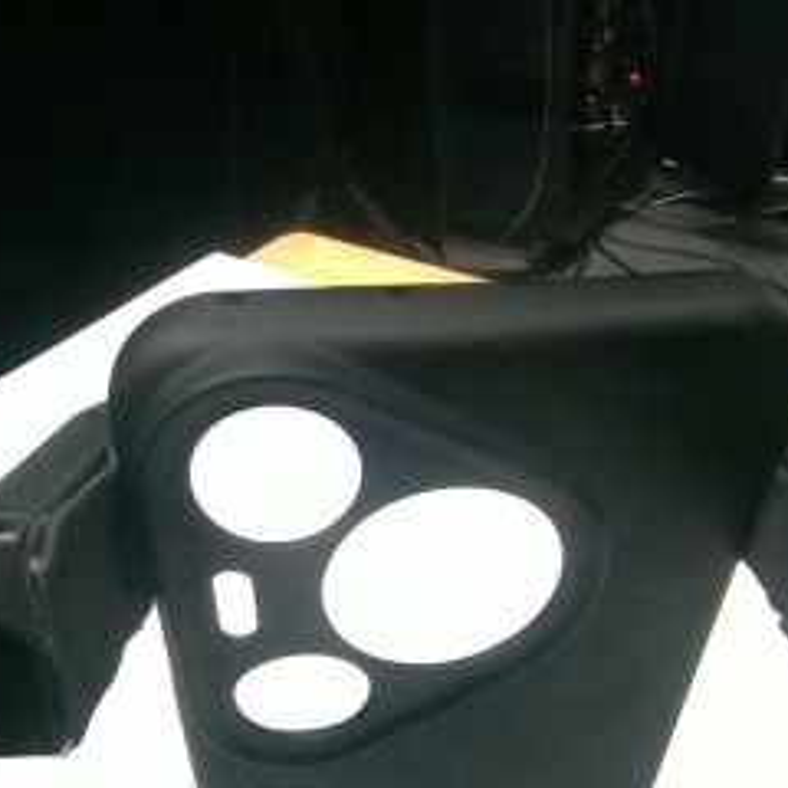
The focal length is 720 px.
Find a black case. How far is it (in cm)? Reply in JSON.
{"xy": [595, 398], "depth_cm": 7.6}
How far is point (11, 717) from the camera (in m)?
0.070
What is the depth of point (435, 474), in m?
0.077
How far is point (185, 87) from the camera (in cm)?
127.9
